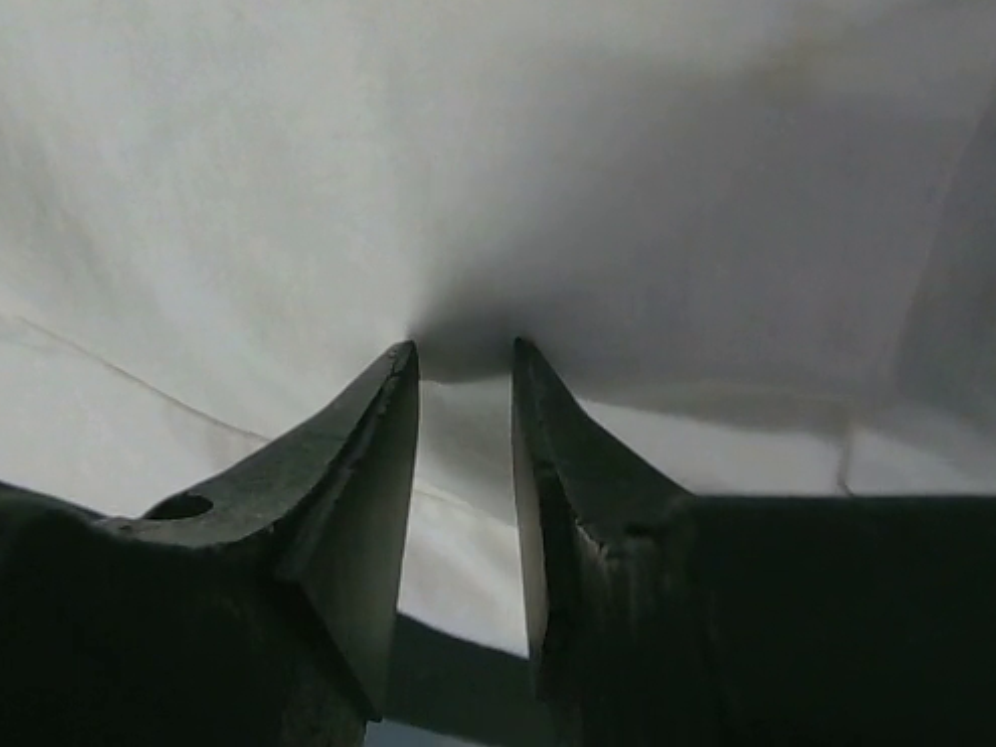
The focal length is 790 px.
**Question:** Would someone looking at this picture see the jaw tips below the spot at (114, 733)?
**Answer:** no

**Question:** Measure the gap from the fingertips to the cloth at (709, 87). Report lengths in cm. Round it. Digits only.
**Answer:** 7

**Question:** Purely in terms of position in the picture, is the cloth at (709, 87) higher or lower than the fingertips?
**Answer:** higher

